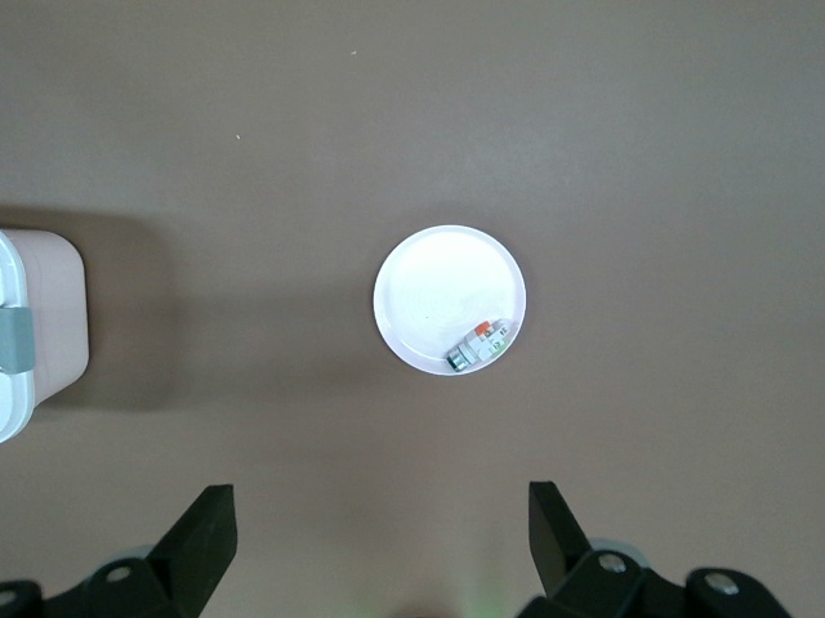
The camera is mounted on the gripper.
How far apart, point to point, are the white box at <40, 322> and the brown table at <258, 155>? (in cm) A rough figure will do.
30
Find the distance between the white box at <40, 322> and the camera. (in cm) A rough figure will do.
52
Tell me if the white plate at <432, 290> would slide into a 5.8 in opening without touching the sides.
no
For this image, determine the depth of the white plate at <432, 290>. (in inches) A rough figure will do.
24
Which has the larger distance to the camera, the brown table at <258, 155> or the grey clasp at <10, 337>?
brown table
